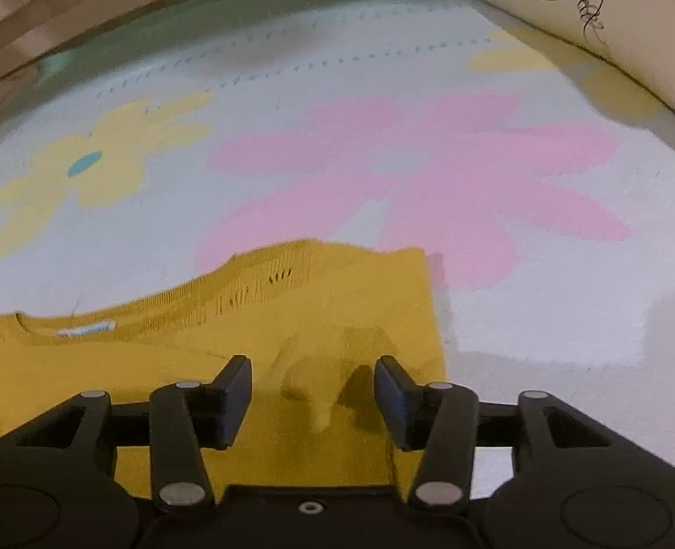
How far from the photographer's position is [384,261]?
0.710 feet

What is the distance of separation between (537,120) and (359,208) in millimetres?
163

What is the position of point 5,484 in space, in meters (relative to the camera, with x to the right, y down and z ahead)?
(-0.051, 0.033, 0.047)

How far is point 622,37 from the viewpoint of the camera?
0.276m

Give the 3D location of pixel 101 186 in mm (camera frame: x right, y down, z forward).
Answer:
(-217, -82, 357)

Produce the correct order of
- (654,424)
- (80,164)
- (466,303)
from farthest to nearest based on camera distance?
(80,164)
(466,303)
(654,424)

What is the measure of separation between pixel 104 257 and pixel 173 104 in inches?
9.19

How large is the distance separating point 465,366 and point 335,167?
0.562 feet

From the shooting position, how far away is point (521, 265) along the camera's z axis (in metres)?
0.212

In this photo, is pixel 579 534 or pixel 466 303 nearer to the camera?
pixel 579 534

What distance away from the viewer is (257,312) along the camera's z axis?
0.697 ft

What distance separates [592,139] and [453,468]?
0.970ft

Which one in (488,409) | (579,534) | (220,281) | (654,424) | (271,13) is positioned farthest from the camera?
(271,13)

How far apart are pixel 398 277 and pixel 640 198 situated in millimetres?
172

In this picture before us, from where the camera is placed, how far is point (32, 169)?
432 millimetres

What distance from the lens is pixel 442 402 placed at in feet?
0.303

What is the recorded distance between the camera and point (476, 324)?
0.195 m

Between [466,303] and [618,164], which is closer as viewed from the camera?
[466,303]

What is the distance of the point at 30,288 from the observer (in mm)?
284

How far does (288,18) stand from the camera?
1.831 ft

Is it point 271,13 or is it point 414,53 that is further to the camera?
point 271,13

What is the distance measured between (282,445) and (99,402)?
0.087m

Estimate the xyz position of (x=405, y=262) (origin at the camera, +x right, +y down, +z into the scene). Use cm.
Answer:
(3.4, -0.6, 21.4)
